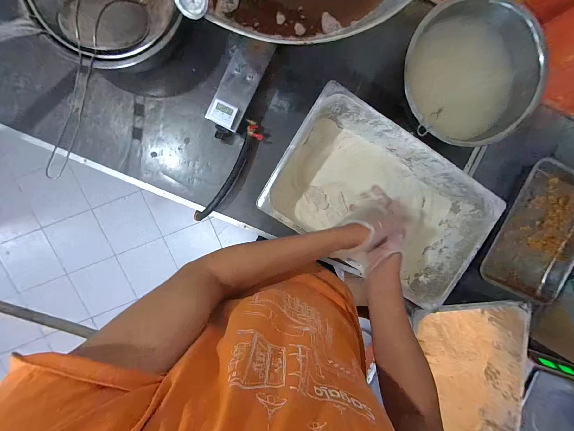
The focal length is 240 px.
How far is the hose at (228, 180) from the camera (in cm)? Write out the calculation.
Edge pixels: (251, 137), (197, 221)
Actual size ≈ 27.1 cm
Size in pixels = √((251 - 197)² + (221 - 137)²) = 100 px
Depth = focal length × actual size / size in pixels = 240 × 27.1 / 100 = 65.0 cm
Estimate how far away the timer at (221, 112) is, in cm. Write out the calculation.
Edge pixels: (205, 114), (237, 128)
Actual size ≈ 8.4 cm
Size in pixels = √((237 - 205)² + (128 - 114)²) = 35 px
Depth = focal length × actual size / size in pixels = 240 × 8.4 / 35 = 57.6 cm
